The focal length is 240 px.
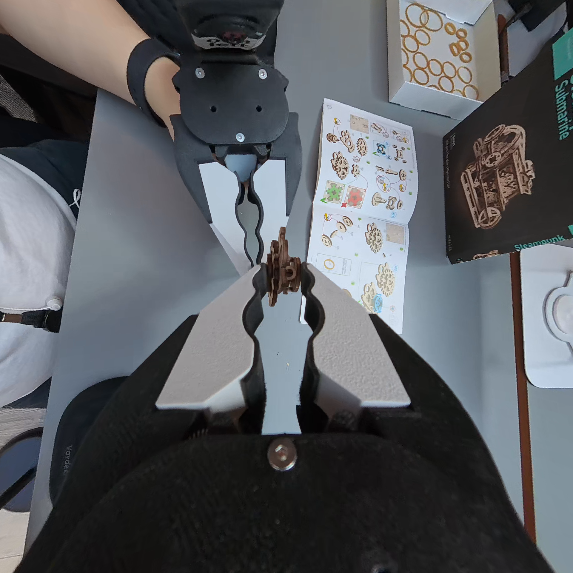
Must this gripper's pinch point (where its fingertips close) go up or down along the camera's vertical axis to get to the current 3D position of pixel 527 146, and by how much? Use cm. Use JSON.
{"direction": "up", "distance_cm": 13.7}

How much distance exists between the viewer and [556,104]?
235 mm

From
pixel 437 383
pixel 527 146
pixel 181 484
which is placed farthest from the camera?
pixel 527 146

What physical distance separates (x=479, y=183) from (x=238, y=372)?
38.5cm

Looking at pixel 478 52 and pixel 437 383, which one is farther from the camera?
pixel 478 52

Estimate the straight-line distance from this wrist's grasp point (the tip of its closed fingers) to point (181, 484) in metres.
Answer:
0.120

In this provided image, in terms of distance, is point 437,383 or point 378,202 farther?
point 378,202

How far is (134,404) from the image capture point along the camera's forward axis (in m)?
0.063

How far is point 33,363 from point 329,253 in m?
0.368

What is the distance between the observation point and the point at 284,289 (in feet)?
0.510

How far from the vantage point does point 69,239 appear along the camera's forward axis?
301 millimetres

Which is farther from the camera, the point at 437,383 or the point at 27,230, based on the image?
the point at 27,230

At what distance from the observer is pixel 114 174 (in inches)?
10.19

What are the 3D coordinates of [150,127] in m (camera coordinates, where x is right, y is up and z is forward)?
(-0.154, 0.180, 0.273)

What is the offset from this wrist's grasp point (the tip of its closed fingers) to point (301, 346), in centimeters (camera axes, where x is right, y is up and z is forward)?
(2.0, -8.5, 13.5)

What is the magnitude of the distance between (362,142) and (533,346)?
397 millimetres

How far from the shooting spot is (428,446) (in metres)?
0.055

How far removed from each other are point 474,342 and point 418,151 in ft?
0.956

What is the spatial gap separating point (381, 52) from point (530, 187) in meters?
0.292

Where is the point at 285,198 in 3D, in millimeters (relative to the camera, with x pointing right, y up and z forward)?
(-1, 68, 185)

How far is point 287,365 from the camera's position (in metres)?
0.282

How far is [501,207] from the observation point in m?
0.278

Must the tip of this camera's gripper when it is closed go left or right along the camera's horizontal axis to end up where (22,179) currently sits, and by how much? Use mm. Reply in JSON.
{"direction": "left", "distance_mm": 313}

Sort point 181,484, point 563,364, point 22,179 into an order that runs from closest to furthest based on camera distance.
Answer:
1. point 181,484
2. point 22,179
3. point 563,364

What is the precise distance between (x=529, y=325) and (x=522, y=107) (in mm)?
299

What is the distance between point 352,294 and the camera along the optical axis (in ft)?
1.014

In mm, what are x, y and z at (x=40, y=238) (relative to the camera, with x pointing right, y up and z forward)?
(-274, 53, 268)
